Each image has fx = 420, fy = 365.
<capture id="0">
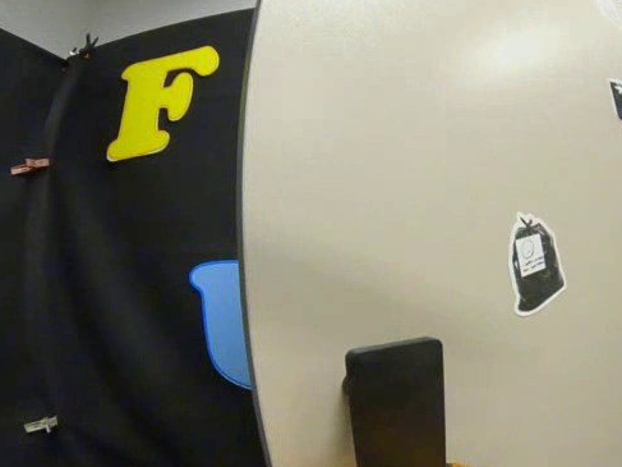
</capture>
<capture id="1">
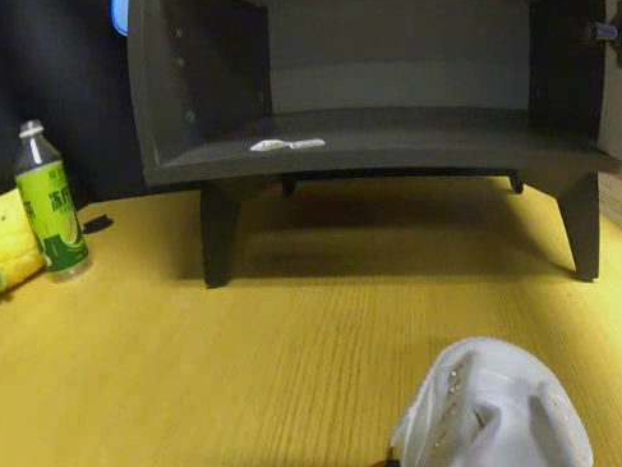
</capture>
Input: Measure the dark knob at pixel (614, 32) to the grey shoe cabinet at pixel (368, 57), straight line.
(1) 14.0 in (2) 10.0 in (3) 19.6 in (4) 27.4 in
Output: 1
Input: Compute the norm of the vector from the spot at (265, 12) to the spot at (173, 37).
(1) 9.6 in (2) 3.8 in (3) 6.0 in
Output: 1
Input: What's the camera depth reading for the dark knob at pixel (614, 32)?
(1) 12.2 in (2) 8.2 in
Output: 2
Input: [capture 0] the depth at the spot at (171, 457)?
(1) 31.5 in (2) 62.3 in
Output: 1
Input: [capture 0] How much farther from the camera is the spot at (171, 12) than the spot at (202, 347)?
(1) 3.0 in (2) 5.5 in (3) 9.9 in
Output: 3
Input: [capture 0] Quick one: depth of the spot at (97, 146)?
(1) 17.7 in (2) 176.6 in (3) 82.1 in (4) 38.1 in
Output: 4
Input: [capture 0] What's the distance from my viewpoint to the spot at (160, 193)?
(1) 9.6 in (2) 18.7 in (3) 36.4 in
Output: 3
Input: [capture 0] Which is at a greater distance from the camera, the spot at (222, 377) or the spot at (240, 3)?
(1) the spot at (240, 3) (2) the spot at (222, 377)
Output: 1
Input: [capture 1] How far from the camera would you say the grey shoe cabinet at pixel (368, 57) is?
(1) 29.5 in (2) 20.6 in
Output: 2
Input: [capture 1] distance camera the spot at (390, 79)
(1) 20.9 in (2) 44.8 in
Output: 1
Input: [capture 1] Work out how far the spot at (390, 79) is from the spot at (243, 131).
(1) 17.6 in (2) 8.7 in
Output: 2
